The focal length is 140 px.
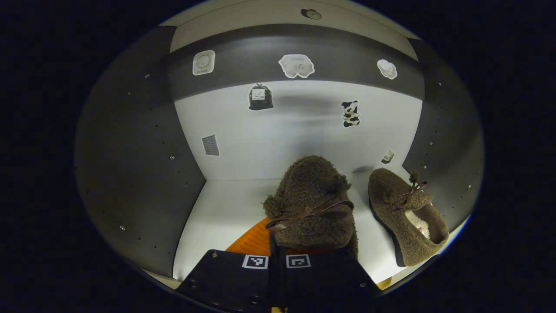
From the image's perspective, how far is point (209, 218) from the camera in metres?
0.20

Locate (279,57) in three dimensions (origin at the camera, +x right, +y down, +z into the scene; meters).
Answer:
(0.001, -0.149, 0.135)

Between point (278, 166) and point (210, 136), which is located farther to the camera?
point (278, 166)

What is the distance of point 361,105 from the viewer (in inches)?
7.00

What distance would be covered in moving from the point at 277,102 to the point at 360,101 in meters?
0.13

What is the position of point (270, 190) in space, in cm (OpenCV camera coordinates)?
(-1.5, 6.7, 25.3)

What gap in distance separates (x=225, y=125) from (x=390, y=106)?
290 millimetres

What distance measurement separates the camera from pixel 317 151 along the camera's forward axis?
0.23 metres

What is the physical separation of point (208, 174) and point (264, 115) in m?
0.18

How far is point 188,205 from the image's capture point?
0.668ft

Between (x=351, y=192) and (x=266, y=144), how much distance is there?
18.4 cm

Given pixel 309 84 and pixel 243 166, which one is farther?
pixel 243 166

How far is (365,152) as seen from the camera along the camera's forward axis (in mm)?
236

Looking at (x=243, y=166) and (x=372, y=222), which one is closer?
(x=372, y=222)

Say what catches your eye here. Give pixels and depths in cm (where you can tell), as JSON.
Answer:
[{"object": "dark band carrying small stickers", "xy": [297, 66]}, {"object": "white shelf", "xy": [217, 217], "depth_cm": 20.3}]

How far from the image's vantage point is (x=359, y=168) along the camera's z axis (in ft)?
0.86

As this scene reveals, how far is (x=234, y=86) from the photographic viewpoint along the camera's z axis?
0.525 ft

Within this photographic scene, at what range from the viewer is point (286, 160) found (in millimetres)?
243
